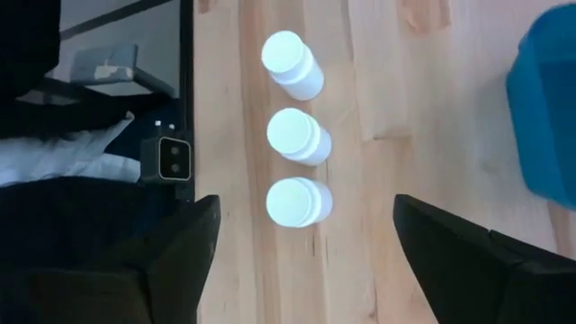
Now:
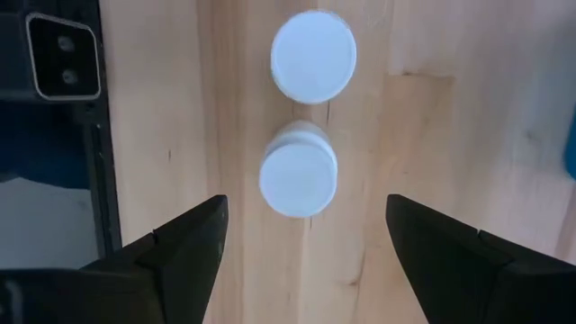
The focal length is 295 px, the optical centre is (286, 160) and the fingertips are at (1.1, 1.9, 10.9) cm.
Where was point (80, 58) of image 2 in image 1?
[181, 157]
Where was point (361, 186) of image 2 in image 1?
[360, 223]
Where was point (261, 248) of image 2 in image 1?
[292, 284]
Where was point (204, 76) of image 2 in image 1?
[248, 159]
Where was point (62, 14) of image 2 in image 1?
[175, 137]
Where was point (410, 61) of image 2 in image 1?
[376, 129]
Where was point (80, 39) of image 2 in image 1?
[182, 148]
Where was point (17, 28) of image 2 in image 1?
[155, 145]
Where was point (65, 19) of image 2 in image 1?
[176, 139]
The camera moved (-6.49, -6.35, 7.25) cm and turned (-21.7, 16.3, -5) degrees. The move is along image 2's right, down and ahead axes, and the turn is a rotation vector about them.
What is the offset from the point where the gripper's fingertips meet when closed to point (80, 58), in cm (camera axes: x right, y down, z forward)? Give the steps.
In image 1: (181, 157)
Lens distortion: small
With the camera's turn undone = (181, 157) rotated by (21.7, -16.3, 5) degrees = (61, 11)
Disparity in y = 11 - 58 = -47 px
Pixels from centre = 11 - 160 = -149 px
Depth = (focal length * move down - pixels from centre * move ahead) / disparity = (295 * (-6.35) - (-149) * 7.25) / (-47) = (-1873.25 - (-1080.25)) / (-47) = -793 / (-47) = 16.9 cm
Right of the camera ~ -12.0 cm
Down from the camera ~ -5.9 cm
From the fingertips = (right, down, depth) - fingertips = (-12.0, -5.9, 16.9) - (1.1, 1.9, 10.9) = (-13.1, -7.8, 6.0) cm
Between the fingers? no
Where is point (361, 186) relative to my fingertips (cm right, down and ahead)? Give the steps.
In image 1: (360, 223)
Lens distortion: small
With the camera's turn undone = (360, 223) rotated by (21.7, -16.3, 5) degrees = (273, 111)
Disparity in x = 273 - 361 = -88 px
Pixels from centre = 273 - 286 = -13 px
Depth = (focal length * move right - pixels from centre * move ahead) / disparity = (295 * (-6.49) - (-13) * 7.25) / (-88) = (-1914.55 - (-94.25)) / (-88) = -1820.3 / (-88) = 20.7 cm
Right of the camera = (x - centre x) * depth / focal length = (361 - 286) * 20.7 / 295 = 5.3 cm
Down from the camera = (y - centre y) * depth / focal length = (186 - 160) * 20.7 / 295 = 1.8 cm
From the fingertips = (right, down, depth) - fingertips = (5.3, 1.8, 20.7) - (1.1, 1.9, 10.9) = (4.2, -0.1, 9.8) cm
Between the fingers? no
